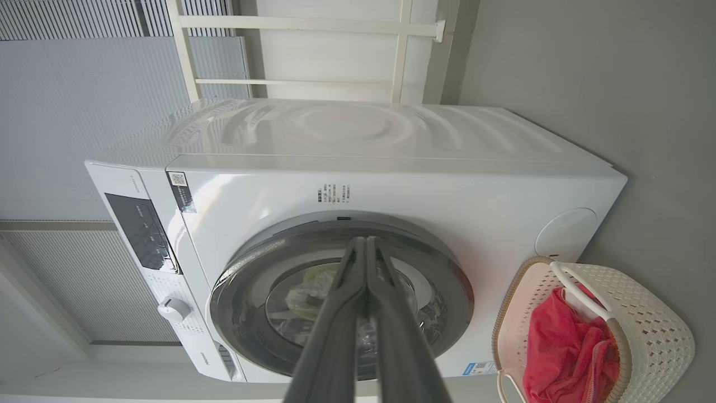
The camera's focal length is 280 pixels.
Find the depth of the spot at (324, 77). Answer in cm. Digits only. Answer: 105.8
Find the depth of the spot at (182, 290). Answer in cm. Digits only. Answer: 45.3
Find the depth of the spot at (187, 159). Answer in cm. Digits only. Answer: 36.4
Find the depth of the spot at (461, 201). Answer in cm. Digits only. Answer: 39.1
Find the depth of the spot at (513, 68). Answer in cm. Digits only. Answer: 70.1
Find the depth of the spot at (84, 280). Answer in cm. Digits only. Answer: 151.5
